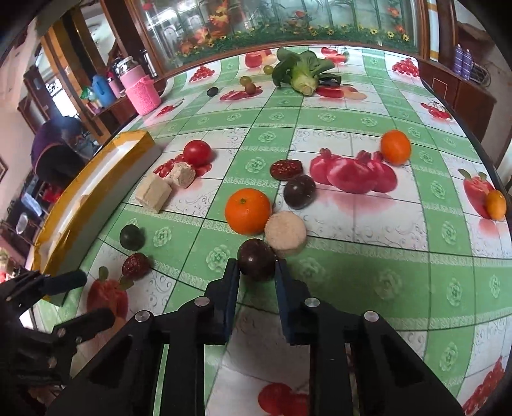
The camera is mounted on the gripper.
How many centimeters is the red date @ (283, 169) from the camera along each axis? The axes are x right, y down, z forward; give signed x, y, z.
(2.6, -3.8, 16.7)

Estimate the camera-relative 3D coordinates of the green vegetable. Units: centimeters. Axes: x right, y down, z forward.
(7.7, -23.3, 25.5)

